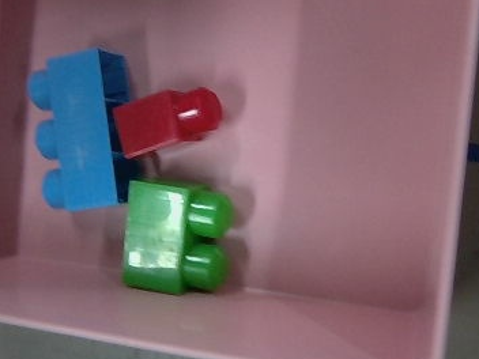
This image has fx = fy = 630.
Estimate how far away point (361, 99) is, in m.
0.365
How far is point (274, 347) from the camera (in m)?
0.297
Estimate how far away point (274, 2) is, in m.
0.378
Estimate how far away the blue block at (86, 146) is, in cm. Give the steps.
Actual size ≈ 9.4 cm
Endpoints: (74, 54), (94, 208)
Apparent size = √((94 - 74)² + (208 - 54)²) = 155 px
Depth = focal length · actual size / apparent size = 630 · 9.4 / 155 = 38.2 cm
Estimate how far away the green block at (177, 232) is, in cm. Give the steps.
Actual size ≈ 6.5 cm
Endpoints: (173, 293), (182, 182)
Apparent size = √((182 - 173)² + (293 - 182)²) = 111 px
Depth = focal length · actual size / apparent size = 630 · 6.5 / 111 = 36.9 cm
